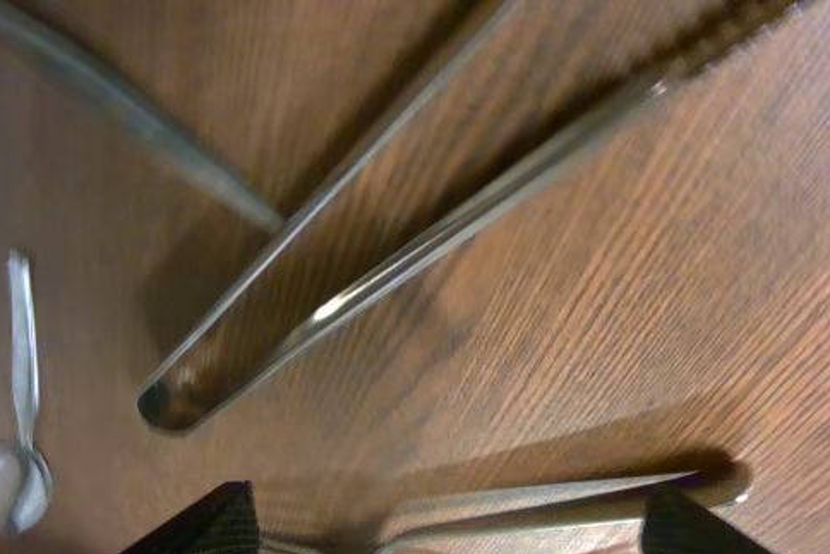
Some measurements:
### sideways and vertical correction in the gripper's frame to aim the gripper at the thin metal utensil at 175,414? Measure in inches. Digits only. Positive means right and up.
-3.9, -1.9

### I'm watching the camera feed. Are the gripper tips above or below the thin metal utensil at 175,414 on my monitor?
below

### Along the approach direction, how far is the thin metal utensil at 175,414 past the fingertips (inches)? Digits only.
3.8

